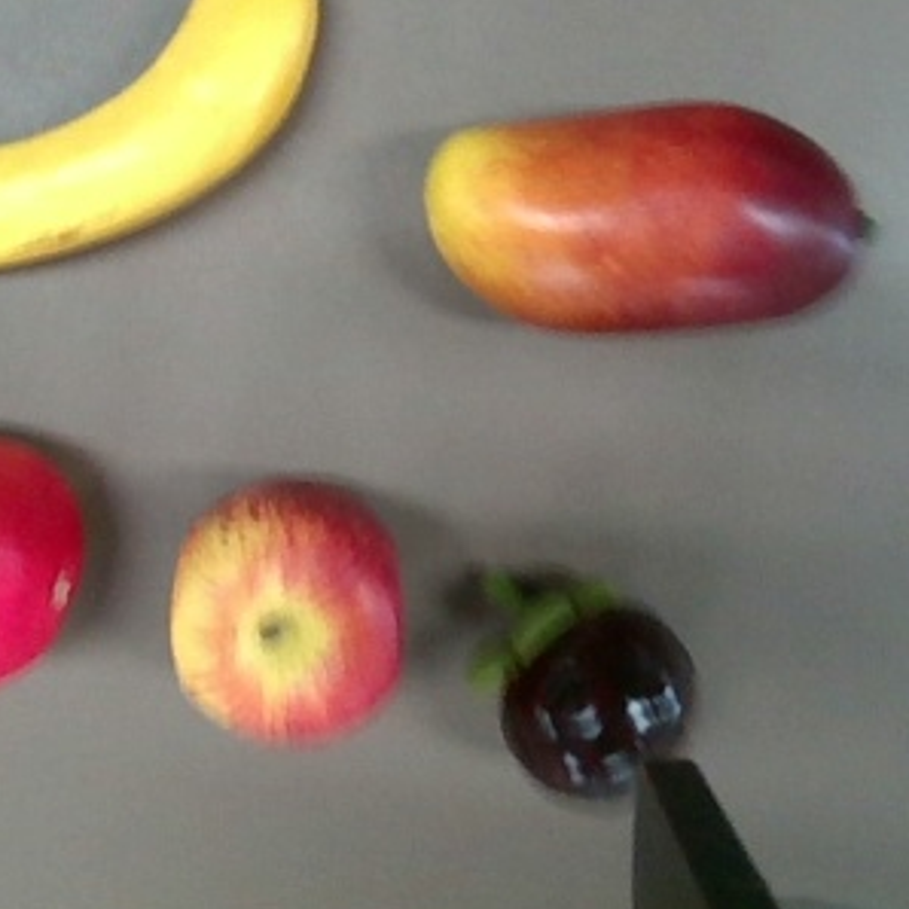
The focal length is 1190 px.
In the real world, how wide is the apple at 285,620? 6.3 cm
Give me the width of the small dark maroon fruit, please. 6.4 cm
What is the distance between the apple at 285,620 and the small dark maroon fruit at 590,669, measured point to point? 9.0 cm
